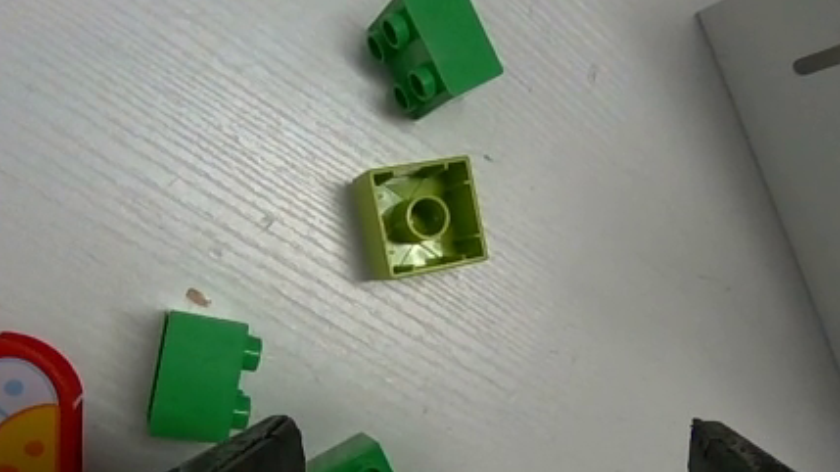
left or right of the gripper, the lime green brick seen at (x=420, y=206)? Reply in plain English.
Answer: Looks like left.
What advance is still needed to bring the fingertips level with the lime green brick seen at (x=420, y=206)? (Unit: mm) Reply in plain English.
Answer: Approximately 101 mm.
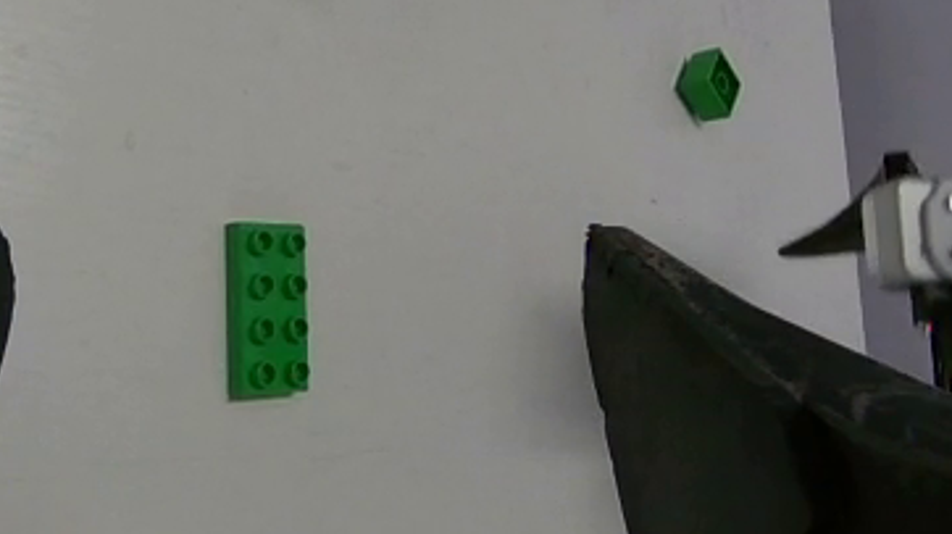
left or right of the gripper, the long green lego seen at (x=264, y=251)? Reply in plain English.
Answer: Looks like left.
What advance is still needed to bring the fingertips level with the long green lego seen at (x=264, y=251)? (Unit: mm) Reply in plain English.
Answer: Approximately 127 mm.
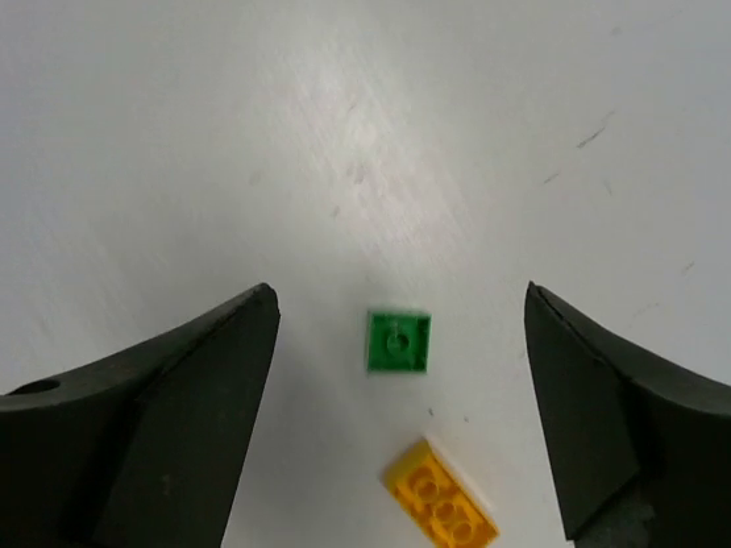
What advance is still needed to bring the fingertips level with the small green brick? (Unit: mm) Reply in plain English.
Answer: Approximately 53 mm.
